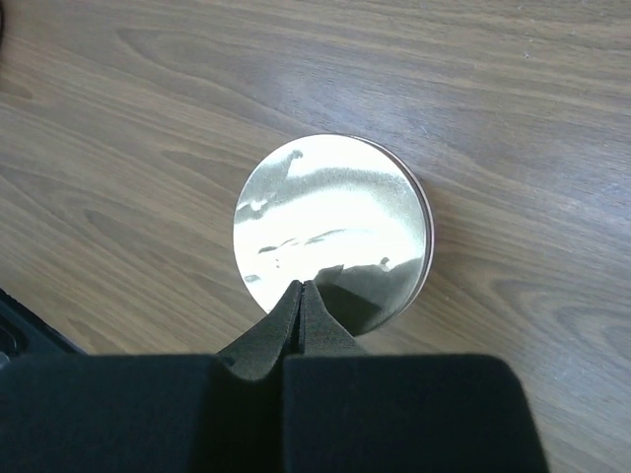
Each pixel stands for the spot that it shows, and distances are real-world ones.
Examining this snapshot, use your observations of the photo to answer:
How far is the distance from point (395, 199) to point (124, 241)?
0.228 meters

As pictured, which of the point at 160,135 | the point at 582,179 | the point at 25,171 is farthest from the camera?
the point at 25,171

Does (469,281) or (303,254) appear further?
(469,281)

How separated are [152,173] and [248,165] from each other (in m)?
0.081

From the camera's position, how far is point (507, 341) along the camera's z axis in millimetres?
192

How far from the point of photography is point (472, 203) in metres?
0.194

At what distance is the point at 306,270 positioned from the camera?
154 millimetres

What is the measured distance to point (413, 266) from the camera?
139mm

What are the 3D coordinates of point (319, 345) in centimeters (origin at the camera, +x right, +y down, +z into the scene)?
(0.0, 2.4, 8.6)

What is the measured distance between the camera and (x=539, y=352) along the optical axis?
18.7 centimetres

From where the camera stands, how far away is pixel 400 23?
20.1cm

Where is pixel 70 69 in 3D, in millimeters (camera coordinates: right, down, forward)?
(-193, -132, 298)

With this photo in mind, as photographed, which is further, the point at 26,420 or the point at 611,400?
the point at 611,400

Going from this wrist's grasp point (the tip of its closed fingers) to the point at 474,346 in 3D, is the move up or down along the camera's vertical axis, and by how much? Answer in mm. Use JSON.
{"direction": "down", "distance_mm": 36}

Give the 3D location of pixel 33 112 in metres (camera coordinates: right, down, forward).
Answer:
(-0.238, -0.105, 0.319)

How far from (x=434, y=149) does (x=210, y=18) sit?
16.6 cm

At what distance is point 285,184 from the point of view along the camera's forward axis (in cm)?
15.6

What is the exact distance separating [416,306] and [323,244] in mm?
84

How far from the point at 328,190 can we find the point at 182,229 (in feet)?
0.499

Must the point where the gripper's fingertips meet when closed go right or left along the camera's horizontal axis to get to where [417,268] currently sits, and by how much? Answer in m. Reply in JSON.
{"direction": "right", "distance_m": 0.042}

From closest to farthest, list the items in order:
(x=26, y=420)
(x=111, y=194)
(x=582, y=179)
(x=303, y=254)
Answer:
(x=26, y=420), (x=303, y=254), (x=582, y=179), (x=111, y=194)

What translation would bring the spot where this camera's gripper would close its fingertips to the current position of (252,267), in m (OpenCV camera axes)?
(-0.022, -0.007, 0.015)

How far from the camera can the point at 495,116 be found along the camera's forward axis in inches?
7.36

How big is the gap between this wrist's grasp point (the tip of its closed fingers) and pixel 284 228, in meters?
0.026

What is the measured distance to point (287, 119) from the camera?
23.0cm

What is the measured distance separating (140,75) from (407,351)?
256 millimetres

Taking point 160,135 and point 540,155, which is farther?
point 160,135
